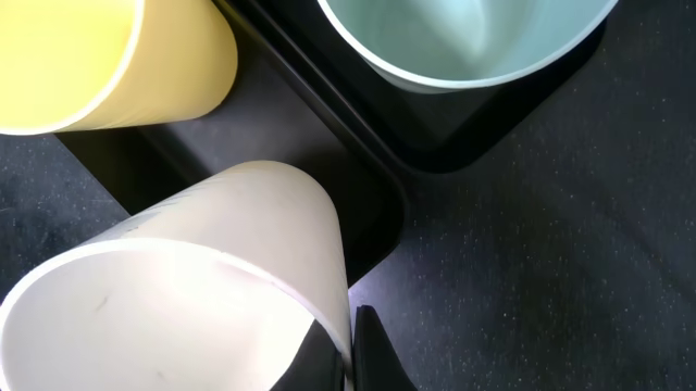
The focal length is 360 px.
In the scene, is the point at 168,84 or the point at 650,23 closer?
the point at 168,84

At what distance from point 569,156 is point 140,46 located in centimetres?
16.7

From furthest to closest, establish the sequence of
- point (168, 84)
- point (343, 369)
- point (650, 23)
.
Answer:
point (650, 23) → point (168, 84) → point (343, 369)

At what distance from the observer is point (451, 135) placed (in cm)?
16.2

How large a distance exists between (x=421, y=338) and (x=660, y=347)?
11.2 centimetres

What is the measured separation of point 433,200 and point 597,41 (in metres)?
0.096

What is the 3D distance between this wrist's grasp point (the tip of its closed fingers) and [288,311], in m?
0.032

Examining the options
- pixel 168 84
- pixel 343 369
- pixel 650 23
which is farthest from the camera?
pixel 650 23

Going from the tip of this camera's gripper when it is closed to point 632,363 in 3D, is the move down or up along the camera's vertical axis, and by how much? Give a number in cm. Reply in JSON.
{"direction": "down", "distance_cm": 4.5}

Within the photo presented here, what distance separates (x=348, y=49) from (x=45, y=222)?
18.4cm

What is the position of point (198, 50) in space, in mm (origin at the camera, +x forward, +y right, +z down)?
(113, -47, -48)

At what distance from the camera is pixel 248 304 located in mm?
121

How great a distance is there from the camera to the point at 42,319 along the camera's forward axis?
77 millimetres

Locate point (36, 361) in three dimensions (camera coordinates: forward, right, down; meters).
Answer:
(0.077, -0.067, 0.035)

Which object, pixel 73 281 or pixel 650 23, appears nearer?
pixel 73 281

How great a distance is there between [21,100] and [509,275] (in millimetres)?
196

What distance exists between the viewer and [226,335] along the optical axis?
0.112 m

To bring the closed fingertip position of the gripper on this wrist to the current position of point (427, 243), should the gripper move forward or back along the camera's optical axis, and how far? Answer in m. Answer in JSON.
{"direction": "forward", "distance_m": 0.074}

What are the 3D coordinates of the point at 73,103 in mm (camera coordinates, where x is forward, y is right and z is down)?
(118, -91, -32)

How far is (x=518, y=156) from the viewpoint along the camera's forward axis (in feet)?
0.528

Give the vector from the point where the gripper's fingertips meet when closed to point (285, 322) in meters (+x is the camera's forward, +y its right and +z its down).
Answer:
(0.021, -0.021, 0.006)

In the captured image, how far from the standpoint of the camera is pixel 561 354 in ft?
0.568

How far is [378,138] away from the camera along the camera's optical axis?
16.2 centimetres

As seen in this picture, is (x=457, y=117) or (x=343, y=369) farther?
(x=457, y=117)

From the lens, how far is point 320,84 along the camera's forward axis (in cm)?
16.1

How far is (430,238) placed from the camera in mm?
171

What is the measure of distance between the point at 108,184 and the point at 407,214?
0.125 m
